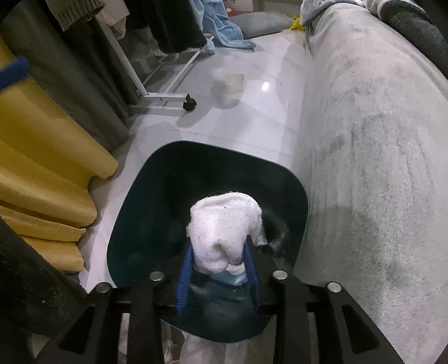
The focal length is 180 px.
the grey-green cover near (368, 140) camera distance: 10.2 cm
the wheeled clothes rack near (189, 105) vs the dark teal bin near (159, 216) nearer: the dark teal bin
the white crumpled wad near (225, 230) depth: 10.2 cm
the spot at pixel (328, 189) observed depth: 14.4 cm
